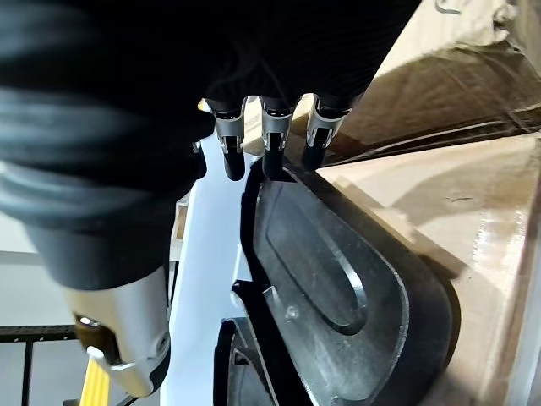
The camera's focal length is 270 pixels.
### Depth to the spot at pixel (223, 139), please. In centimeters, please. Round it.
16 cm

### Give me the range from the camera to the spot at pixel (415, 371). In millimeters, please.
137 mm

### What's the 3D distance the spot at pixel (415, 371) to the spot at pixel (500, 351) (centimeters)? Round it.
4 cm

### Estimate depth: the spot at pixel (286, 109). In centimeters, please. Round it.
13 cm

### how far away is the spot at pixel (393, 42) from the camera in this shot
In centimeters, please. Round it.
7 cm

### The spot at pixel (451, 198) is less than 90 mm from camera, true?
No

